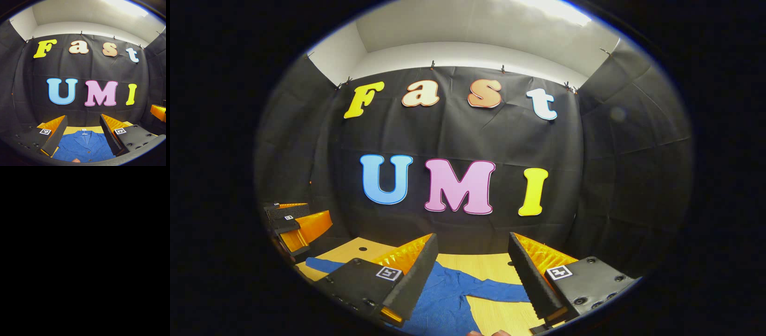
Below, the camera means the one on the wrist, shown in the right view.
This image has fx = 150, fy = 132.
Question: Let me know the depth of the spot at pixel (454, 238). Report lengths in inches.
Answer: The camera is 30.4 inches from the spot at pixel (454, 238).

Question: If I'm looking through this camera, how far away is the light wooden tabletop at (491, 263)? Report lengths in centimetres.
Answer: Estimated at 66.6 centimetres.

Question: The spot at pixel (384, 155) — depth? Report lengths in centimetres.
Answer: It's roughly 74.3 centimetres from the lens.

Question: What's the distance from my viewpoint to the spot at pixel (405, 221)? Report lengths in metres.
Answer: Its depth is about 0.750 metres.

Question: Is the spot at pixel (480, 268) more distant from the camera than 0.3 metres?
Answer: yes

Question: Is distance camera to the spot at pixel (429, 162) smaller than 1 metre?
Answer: yes

